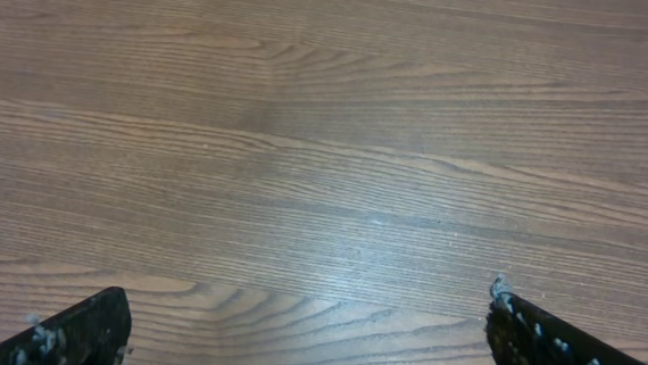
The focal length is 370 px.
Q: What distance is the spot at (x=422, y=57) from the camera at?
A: Approx. 44.7 cm
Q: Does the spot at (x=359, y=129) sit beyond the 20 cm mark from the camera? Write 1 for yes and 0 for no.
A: 1
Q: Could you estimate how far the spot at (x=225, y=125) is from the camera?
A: Approx. 39.7 cm
